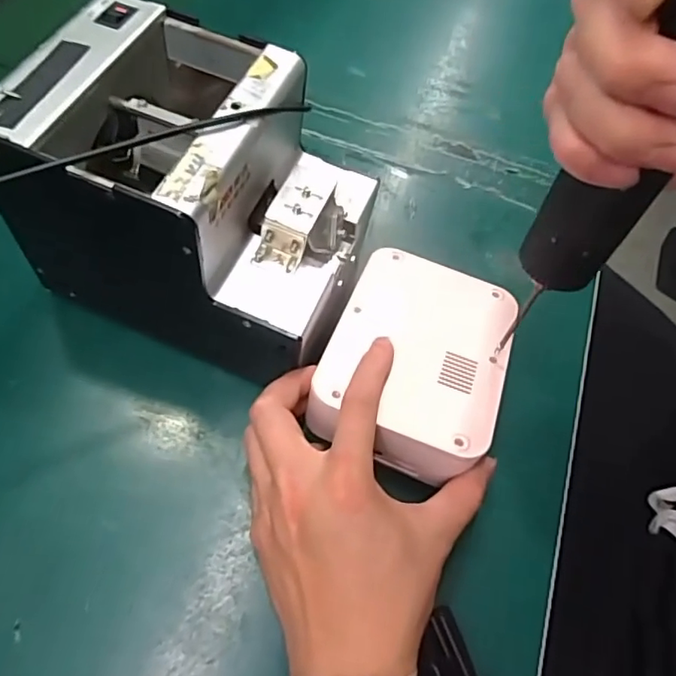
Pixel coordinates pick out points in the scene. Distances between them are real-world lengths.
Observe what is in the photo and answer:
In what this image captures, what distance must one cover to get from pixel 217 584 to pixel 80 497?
91 millimetres

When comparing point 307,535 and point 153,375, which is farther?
point 153,375

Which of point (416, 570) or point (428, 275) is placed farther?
point (428, 275)

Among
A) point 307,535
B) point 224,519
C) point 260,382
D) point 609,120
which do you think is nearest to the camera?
point 609,120

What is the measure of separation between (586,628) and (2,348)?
0.429 meters

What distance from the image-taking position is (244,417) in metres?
0.347

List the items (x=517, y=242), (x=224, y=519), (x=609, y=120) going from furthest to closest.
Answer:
(x=517, y=242), (x=224, y=519), (x=609, y=120)

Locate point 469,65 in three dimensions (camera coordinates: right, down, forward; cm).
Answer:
(12.5, -26.1, 53.3)

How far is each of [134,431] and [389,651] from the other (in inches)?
7.29

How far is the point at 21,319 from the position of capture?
0.356 meters

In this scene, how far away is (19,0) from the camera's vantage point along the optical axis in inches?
20.71

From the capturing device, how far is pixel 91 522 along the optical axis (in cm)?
30.9

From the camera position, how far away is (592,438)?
1.539 feet

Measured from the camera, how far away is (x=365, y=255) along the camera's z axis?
41.0cm

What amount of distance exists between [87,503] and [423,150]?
1.201 feet

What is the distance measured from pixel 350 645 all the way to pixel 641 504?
0.294 m

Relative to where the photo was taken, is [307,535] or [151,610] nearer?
[307,535]

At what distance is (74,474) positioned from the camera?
31.9 centimetres

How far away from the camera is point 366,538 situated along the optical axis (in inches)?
9.97

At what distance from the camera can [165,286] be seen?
0.350 meters

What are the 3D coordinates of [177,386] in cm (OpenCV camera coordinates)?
(-10.1, 3.0, 34.9)

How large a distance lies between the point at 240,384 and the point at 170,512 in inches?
3.37

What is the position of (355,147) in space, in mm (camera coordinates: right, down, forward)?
(14, -161, 468)
